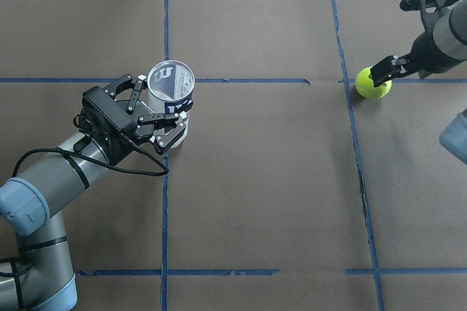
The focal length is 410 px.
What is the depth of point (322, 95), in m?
0.893
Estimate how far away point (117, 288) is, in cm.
74.2
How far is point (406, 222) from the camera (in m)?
0.792
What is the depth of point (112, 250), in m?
0.768
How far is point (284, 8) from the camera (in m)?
0.972
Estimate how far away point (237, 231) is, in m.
0.784
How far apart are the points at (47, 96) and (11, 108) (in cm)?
7.8
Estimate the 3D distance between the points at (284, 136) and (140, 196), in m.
0.326
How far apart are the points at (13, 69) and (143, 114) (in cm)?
41.7
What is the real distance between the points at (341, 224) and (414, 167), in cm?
20.0
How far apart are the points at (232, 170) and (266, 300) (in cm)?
25.0
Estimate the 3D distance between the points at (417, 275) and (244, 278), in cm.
32.7
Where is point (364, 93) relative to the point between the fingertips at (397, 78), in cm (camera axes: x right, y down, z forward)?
-2.9, 2.4, 7.5
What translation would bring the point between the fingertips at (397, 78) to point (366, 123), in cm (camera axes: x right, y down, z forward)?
-2.7, 8.8, 7.1
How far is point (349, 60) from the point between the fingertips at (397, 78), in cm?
14.7
